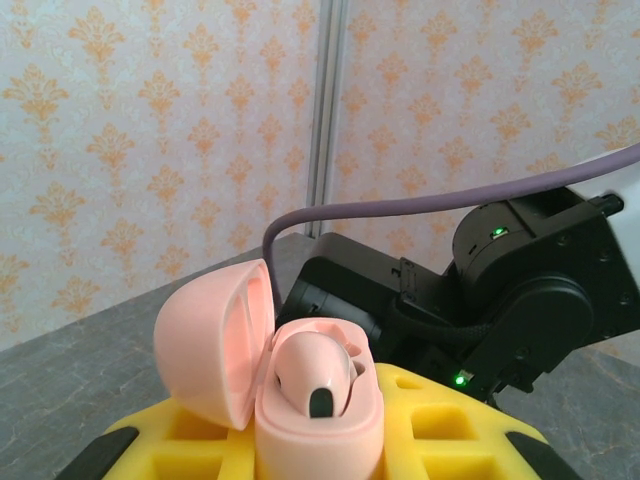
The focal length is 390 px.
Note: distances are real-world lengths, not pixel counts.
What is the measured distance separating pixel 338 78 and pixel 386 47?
106 mm

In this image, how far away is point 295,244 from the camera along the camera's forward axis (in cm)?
79.1

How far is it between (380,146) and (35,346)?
616mm

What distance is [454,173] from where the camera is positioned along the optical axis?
67.2 centimetres

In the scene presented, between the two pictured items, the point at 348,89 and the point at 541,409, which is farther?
the point at 348,89

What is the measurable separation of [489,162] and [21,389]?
0.69 m

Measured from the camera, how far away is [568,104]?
0.55m

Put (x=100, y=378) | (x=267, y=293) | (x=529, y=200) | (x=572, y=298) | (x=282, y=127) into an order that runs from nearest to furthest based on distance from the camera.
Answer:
(x=267, y=293) → (x=572, y=298) → (x=529, y=200) → (x=100, y=378) → (x=282, y=127)

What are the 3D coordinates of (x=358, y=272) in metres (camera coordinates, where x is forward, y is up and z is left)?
(0.195, -0.016, -0.021)

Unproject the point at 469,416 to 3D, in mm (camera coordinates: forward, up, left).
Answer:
(64, -29, -25)

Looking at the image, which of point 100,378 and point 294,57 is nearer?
point 100,378

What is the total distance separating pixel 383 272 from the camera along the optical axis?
0.21 meters

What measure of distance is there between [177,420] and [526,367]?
0.16m

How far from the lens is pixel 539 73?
1.829ft

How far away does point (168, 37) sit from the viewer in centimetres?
50.2

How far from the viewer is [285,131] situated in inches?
28.80

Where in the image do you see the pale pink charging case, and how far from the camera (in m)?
[320,424], 0.054 m

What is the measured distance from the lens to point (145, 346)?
0.48m
